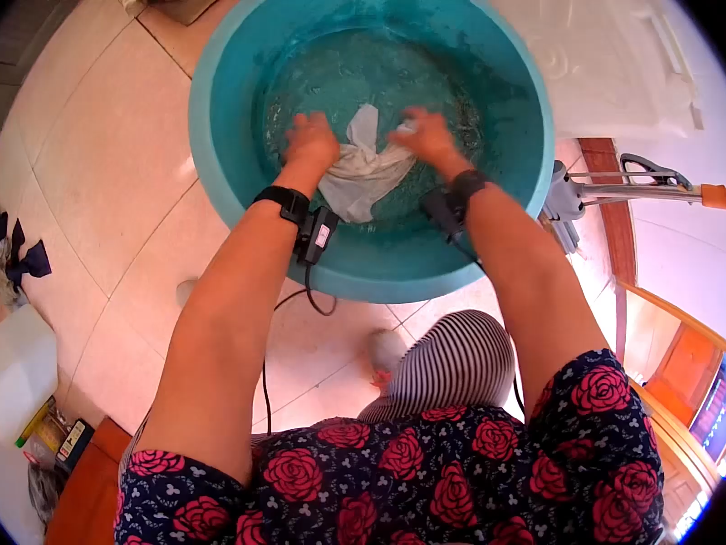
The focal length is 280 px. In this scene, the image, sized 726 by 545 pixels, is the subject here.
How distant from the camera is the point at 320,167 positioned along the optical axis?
30.2cm

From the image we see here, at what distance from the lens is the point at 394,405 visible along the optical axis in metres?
0.344

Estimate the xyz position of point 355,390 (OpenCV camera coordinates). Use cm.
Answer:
(-1.6, 27.9, 62.3)

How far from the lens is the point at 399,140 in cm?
43.7

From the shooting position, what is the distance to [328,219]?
0.320m

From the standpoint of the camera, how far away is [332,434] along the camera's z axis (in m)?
0.205

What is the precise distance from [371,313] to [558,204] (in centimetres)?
48.2

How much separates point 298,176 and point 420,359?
9.93 inches

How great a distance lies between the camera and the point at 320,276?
33.6cm

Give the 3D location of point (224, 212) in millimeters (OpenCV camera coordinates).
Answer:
(-164, -72, 298)

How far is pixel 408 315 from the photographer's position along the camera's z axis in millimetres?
602

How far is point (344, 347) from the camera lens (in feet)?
1.938

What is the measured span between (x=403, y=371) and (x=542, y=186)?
1.159ft

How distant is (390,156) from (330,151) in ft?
0.596

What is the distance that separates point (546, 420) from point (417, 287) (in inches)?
9.77

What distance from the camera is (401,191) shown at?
49.3 cm

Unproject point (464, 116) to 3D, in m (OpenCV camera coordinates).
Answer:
(0.205, -0.306, 0.463)
